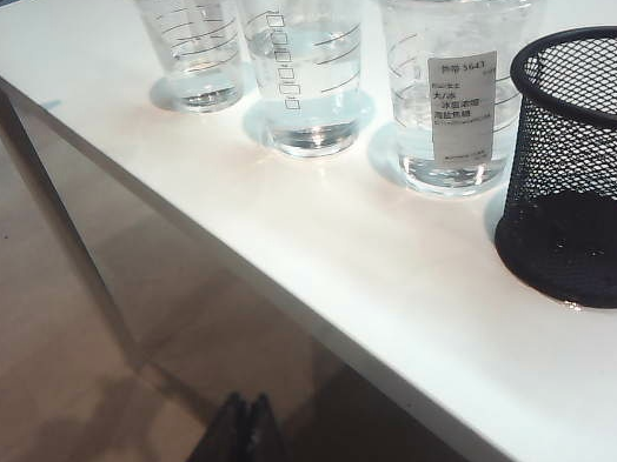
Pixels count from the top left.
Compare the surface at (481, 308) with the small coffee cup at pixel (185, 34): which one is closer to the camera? surface at (481, 308)
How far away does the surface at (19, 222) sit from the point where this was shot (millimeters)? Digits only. 1690
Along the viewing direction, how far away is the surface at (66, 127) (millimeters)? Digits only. 458
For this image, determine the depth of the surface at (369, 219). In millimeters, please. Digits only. 317
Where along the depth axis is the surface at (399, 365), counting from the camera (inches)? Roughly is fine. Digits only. 9
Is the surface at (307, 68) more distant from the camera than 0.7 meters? No.
